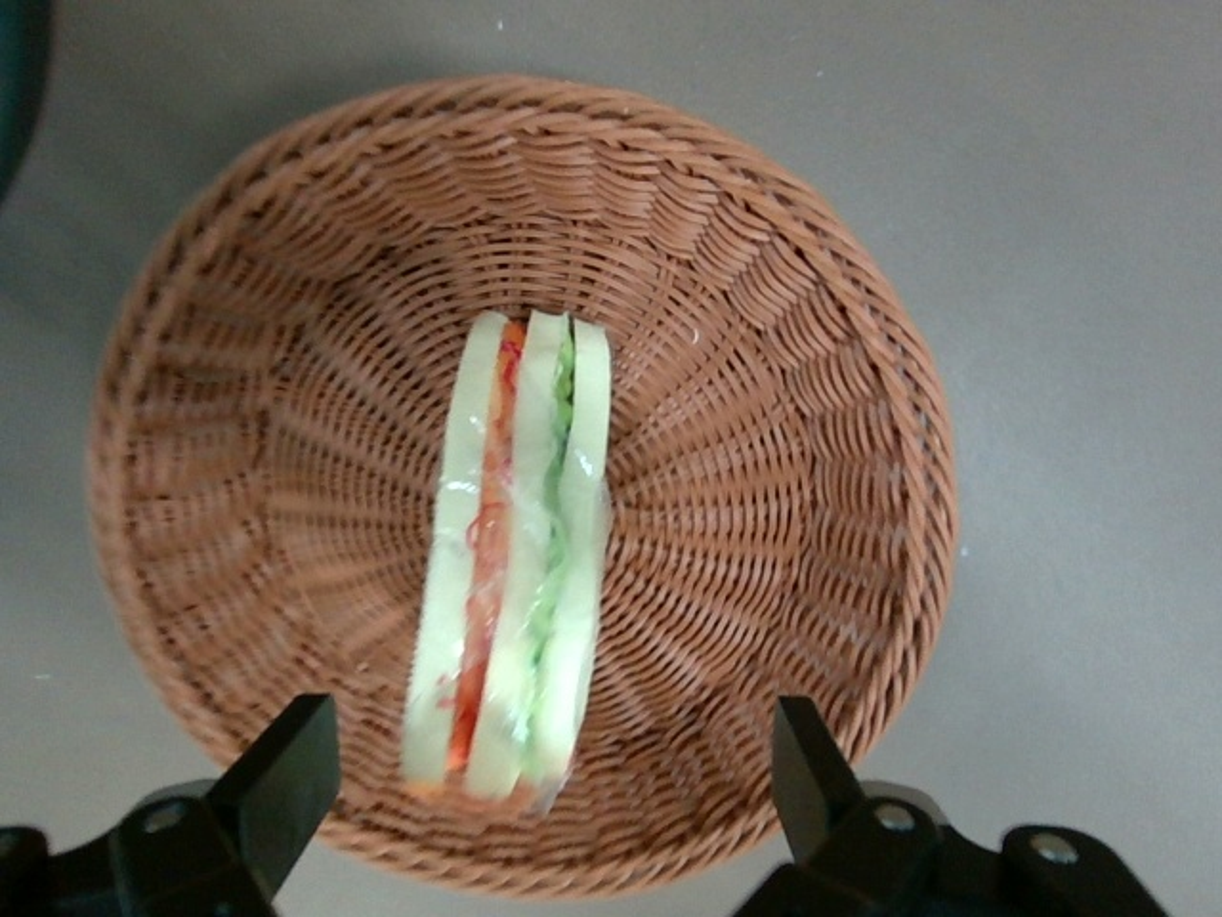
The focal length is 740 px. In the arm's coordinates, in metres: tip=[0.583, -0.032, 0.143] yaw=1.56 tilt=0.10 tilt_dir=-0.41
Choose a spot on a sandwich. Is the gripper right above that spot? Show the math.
Sandwich: pixel (512, 574)
Going straight down, the gripper lands at: (587, 561)
Error right in the picture ≈ -0.024 m
Error up in the picture ≈ -0.001 m
Picture right, in the arm's axes = (cos(yaw), sin(yaw)) = (cos(1.56), sin(1.56)) = (0.011, 1.000)
Picture up, in the arm's axes = (-sin(yaw), cos(yaw)) = (-1.000, 0.011)
Move = error right × picture right + error up × picture up = -0.024 × (0.011, 1.000) + (-0.001) × (-1.000, 0.011) = (0.001, -0.024) m
Target = tip + move = (0.583, -0.032) + (0.001, -0.024) = (0.584, -0.056) m
Distance to move = √(0.001² + (-0.024)²) = 0.024 m
Lined up (within 0.02 m)? 0.024 ≥ 0.02, so no
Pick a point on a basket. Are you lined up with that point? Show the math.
Basket: pixel (802, 344)
Going straight down, the gripper lands at: (587, 561)
Error right in the picture ≈ 0.073 m
Error up in the picture ≈ 0.069 m
Picture right, in the arm's axes = (cos(yaw), sin(yaw)) = (cos(1.56), sin(1.56)) = (0.011, 1.000)
Picture up, in the arm's axes = (-sin(yaw), cos(yaw)) = (-1.000, 0.011)
Move = error right × picture right + error up × picture up = 0.073 × (0.011, 1.000) + 0.069 × (-1.000, 0.011) = (-0.068, 0.074) m
Target = tip + move = (0.583, -0.032) + (-0.068, 0.074) = (0.515, 0.042) m
Distance to move = √((-0.068)² + 0.074²) = 0.100 m
Lined up (within 0.02 m)? 0.100 ≥ 0.02, so no
